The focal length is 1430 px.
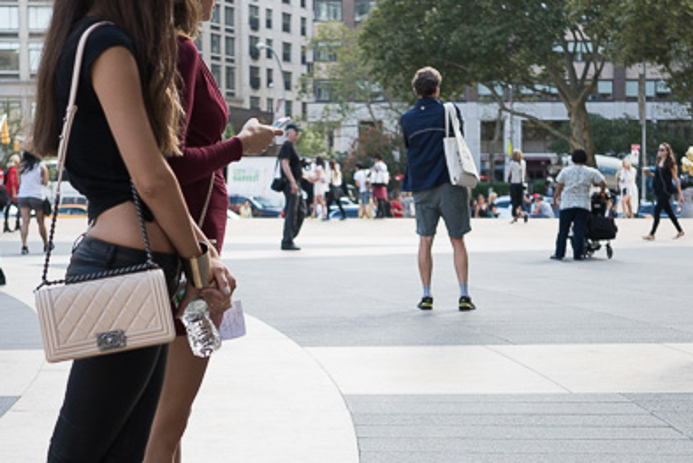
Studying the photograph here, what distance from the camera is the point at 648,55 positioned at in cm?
4097

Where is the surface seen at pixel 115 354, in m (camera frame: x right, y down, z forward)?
(-0.51, 0.27, 3.17)

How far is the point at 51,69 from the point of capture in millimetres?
3203

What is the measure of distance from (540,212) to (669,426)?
116 feet

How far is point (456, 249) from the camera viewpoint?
1159cm

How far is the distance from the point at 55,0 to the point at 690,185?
42647mm

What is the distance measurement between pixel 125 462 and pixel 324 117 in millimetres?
77146

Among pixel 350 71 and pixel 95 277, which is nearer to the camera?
pixel 95 277

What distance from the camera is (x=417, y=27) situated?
157 feet

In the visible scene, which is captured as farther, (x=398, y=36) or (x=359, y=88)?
(x=359, y=88)

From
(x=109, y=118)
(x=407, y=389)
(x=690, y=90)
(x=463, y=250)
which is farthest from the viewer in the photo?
(x=690, y=90)

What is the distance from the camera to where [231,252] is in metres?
21.3

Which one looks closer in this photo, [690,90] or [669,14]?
[669,14]

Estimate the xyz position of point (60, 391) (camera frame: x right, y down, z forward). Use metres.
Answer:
(-1.46, 0.82, 7.32)

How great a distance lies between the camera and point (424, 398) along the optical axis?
7.20 metres

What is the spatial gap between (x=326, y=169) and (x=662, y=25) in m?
9.90

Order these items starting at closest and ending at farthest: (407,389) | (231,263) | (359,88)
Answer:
(407,389), (231,263), (359,88)

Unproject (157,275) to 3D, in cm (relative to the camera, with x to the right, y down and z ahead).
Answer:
(-42, 10, 316)

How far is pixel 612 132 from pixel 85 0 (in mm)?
75833

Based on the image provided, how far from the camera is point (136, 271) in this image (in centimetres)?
317

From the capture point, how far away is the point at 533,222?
36.3 meters

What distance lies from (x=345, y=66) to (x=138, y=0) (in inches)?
2933

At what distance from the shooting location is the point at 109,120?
309 centimetres
